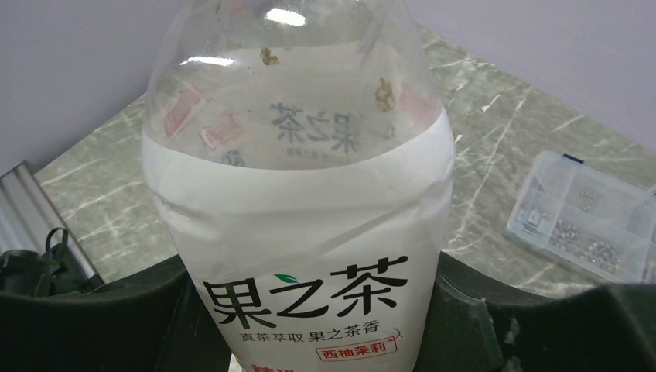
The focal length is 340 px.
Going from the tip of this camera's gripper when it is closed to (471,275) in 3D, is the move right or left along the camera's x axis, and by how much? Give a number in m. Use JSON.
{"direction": "right", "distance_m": 0.042}

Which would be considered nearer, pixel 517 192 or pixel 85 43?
pixel 517 192

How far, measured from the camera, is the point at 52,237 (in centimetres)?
52.7

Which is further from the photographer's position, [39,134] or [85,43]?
[39,134]

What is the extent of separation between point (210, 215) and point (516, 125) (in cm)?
58.5

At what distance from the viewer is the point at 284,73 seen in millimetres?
67

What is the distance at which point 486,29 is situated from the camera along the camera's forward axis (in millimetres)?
568

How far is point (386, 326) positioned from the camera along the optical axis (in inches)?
3.23

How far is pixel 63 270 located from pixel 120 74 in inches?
13.91

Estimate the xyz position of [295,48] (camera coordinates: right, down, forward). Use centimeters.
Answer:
(-0.8, -2.8, 7.0)

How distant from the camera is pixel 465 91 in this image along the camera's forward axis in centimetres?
58.2

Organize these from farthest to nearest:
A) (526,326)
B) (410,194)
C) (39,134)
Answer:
(39,134) → (410,194) → (526,326)

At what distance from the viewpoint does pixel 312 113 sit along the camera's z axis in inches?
2.57

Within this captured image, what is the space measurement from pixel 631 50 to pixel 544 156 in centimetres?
17.0

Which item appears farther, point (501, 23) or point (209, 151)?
point (501, 23)

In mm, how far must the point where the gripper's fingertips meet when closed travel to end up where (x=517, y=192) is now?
445

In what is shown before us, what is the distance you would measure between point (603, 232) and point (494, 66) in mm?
326

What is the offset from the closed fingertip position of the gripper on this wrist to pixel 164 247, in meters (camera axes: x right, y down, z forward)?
(-0.252, 0.077, 0.358)

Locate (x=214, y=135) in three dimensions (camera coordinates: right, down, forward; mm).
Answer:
(-23, -10, 66)

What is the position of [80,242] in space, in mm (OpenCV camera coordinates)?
(-399, 91, 523)

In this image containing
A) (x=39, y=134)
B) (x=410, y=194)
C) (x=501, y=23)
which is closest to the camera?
(x=410, y=194)

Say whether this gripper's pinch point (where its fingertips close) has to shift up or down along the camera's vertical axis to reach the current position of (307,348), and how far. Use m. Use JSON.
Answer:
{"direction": "down", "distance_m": 0.023}

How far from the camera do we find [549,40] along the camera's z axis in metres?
0.51

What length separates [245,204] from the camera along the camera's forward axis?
64 millimetres

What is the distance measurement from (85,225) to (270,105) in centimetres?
61.5

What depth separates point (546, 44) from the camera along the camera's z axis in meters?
0.51
